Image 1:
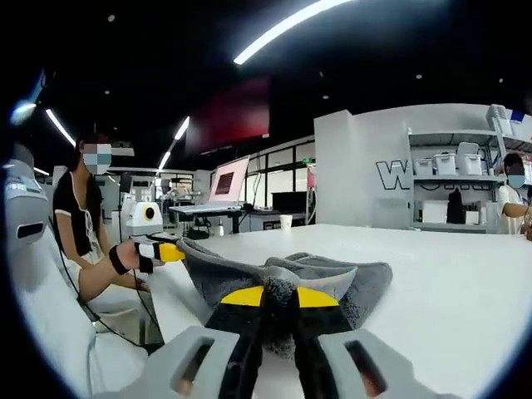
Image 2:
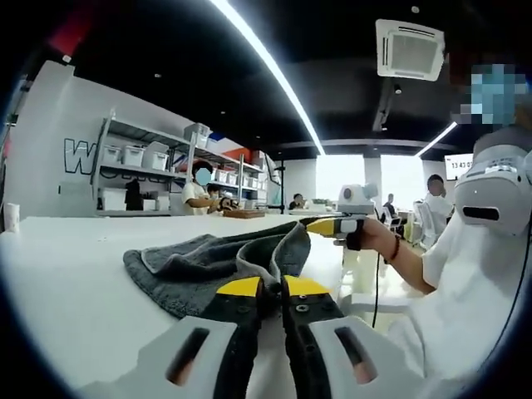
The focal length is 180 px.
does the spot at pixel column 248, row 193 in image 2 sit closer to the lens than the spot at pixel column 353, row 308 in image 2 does no
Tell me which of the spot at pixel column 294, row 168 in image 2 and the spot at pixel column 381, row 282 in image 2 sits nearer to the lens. The spot at pixel column 381, row 282 in image 2 is closest.
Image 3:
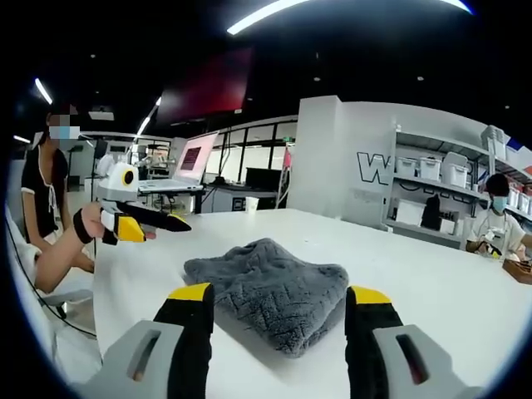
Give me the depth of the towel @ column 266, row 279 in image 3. Looks like 0.22 m.
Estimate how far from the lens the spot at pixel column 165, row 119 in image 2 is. Roughly 2.62 m.
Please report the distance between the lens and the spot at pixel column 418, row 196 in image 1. The depth is 1.85 m.
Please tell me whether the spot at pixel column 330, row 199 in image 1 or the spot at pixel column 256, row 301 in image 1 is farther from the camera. The spot at pixel column 330, row 199 in image 1 is further away.
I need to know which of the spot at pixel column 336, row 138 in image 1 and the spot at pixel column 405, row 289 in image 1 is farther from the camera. Looks like the spot at pixel column 336, row 138 in image 1.
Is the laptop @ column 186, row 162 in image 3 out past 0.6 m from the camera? yes
